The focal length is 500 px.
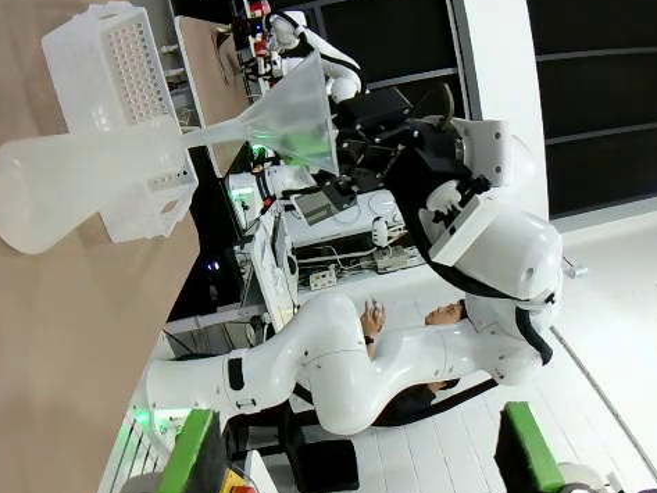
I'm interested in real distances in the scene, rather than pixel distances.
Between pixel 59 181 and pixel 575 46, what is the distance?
5.004 metres

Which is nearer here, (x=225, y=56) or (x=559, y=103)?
(x=225, y=56)

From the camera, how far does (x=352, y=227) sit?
137.96 inches

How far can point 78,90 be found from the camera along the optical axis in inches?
19.56

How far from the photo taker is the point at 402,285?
4798 mm

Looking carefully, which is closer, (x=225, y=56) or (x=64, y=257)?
(x=64, y=257)

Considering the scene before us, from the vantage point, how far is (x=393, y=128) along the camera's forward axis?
421mm

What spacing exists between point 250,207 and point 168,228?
4.551 feet

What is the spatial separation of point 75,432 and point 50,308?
0.380ft

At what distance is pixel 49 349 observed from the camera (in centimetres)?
39.8

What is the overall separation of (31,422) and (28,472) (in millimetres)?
43

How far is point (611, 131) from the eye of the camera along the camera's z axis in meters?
4.582

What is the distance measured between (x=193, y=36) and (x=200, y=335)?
6.874 feet

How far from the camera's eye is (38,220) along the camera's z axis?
0.412 m

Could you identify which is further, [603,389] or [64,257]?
[603,389]

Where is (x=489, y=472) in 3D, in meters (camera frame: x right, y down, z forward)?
(0.925, 1.310, 2.607)

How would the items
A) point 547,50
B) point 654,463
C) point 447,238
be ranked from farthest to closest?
point 547,50 → point 654,463 → point 447,238

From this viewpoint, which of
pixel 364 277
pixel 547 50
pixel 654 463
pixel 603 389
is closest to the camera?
pixel 654 463

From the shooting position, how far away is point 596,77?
4354 millimetres

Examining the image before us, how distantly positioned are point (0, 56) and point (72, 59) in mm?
98

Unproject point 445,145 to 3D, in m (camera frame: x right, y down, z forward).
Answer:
(0.107, -0.095, 0.453)

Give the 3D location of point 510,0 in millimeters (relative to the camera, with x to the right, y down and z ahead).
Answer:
(1607, -2263, 3998)

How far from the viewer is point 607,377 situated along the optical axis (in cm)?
296.8
